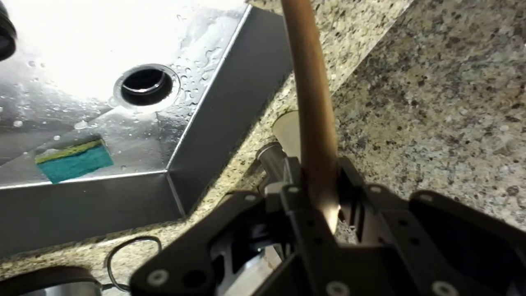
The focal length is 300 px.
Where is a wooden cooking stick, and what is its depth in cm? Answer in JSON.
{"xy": [314, 105], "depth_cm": 15.3}
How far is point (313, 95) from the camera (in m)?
0.153
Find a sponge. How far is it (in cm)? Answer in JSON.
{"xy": [66, 163], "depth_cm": 56.8}
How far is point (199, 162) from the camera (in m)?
0.652
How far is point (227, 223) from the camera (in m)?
0.103
